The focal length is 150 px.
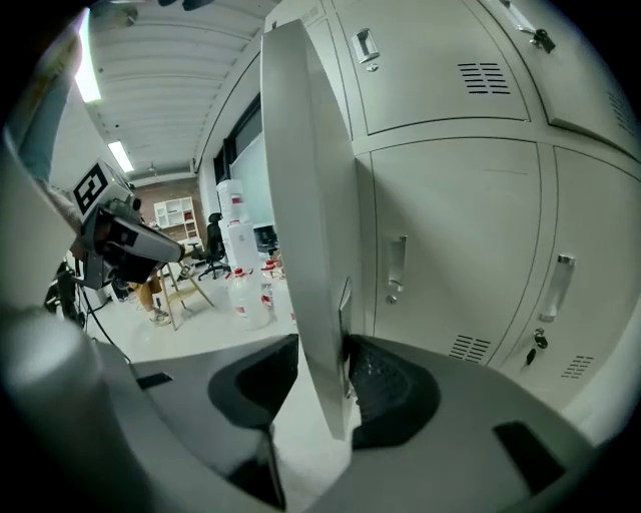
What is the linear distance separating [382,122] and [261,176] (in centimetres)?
196.5

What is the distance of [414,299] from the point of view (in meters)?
0.246

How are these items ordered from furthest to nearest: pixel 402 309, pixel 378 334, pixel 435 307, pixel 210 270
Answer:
pixel 210 270 → pixel 378 334 → pixel 402 309 → pixel 435 307

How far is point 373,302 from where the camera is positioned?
308 millimetres

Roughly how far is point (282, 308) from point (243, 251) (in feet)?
2.746

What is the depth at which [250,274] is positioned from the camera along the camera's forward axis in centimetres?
115.5

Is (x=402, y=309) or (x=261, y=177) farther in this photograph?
(x=261, y=177)

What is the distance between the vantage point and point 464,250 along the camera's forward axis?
0.573ft

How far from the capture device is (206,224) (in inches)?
137.49

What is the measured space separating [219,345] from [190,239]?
376.3 cm

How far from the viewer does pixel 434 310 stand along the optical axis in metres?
0.225

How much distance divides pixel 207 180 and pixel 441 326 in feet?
13.875

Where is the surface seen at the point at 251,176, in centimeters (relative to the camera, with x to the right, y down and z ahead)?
(-102.6, -117.5, 191.1)

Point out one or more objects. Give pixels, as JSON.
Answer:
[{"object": "grey locker bank", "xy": [472, 221]}]

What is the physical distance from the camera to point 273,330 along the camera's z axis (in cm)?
120.2

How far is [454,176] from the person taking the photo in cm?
15.6

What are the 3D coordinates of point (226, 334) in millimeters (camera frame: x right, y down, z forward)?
(-886, 697, 1173)

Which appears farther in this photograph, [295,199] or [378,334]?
[378,334]
